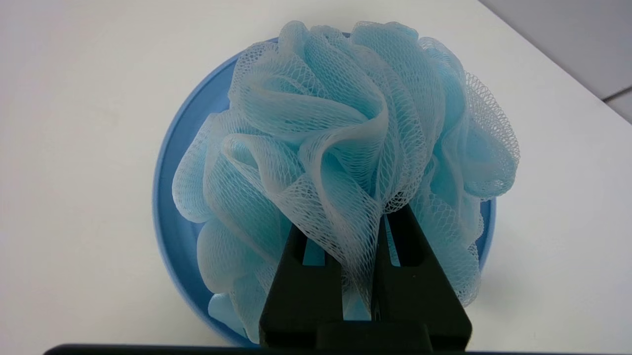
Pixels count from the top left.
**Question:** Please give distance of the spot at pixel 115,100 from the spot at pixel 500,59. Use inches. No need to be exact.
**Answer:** 11

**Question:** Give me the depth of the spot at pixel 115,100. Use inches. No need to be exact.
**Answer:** 9

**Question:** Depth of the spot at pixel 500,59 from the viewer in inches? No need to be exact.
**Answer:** 10

